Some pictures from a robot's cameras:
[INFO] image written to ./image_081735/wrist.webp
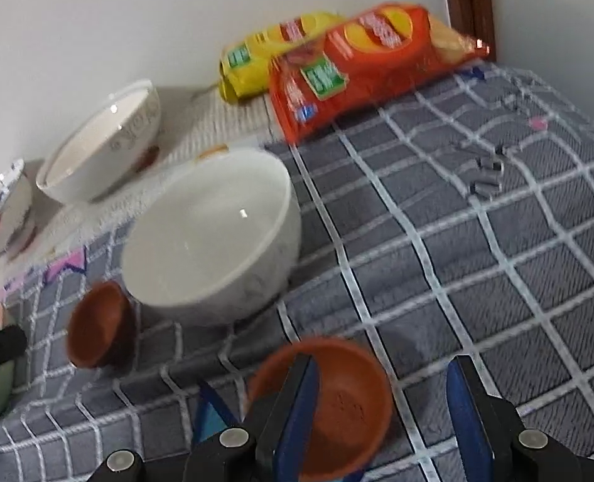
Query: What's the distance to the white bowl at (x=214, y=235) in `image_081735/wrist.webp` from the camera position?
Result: Around 27.5 cm.
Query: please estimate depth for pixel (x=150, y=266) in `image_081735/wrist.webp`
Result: Around 24.9 cm.
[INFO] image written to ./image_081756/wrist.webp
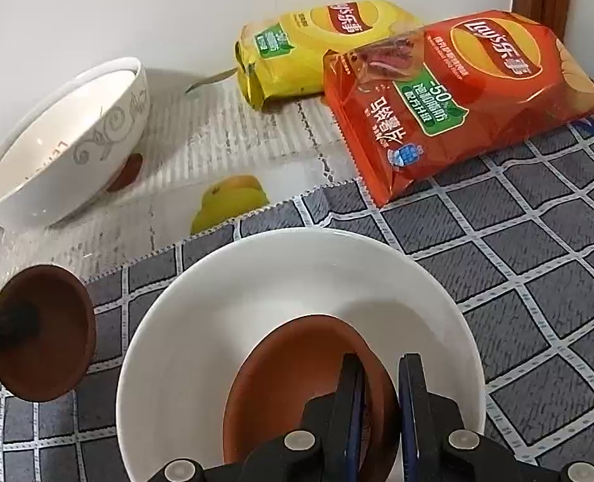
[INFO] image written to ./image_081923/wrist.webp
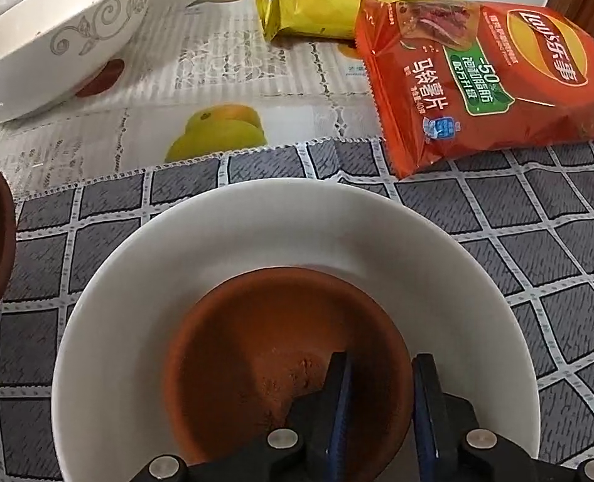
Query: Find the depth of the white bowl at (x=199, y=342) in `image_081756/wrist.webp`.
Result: Around 14.7 cm.
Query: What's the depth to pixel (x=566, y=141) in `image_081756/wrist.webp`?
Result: Around 22.4 cm.
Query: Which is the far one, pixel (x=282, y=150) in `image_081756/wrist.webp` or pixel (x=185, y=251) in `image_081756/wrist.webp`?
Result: Pixel (x=282, y=150) in `image_081756/wrist.webp`.
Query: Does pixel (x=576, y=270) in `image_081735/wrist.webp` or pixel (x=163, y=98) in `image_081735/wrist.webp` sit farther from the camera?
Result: Pixel (x=163, y=98) in `image_081735/wrist.webp`.
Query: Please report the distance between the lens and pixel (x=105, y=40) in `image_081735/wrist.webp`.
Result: Around 45.3 cm.
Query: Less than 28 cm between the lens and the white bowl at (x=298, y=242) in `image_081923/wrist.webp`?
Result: Yes.
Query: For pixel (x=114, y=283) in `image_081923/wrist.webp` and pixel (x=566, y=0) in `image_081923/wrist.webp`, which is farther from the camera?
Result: Pixel (x=566, y=0) in `image_081923/wrist.webp`.
